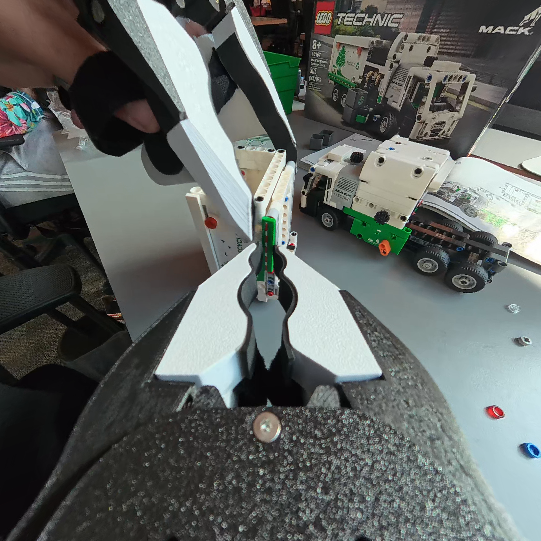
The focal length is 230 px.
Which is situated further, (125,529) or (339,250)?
(339,250)

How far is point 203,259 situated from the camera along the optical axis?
0.259 m

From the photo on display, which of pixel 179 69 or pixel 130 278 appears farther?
pixel 130 278

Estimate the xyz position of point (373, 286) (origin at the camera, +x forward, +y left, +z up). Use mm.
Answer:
(231, -105, -17)

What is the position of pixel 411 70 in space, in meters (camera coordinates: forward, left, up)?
(0.367, -0.228, 0.323)

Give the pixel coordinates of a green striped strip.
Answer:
(268, 246)

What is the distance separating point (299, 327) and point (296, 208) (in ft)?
0.868

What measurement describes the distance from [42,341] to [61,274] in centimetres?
100.2

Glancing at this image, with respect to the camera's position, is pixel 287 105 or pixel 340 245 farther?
pixel 287 105

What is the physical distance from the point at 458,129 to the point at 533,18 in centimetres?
12.0

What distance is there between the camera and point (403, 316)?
20.9 cm

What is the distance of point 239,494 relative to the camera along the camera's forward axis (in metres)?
0.041

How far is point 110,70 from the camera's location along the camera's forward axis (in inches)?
3.72

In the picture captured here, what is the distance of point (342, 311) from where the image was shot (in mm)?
85

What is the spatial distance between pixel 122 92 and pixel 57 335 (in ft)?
4.261

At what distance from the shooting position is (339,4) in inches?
15.34

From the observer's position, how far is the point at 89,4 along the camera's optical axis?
0.246ft

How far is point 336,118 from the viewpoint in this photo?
496mm
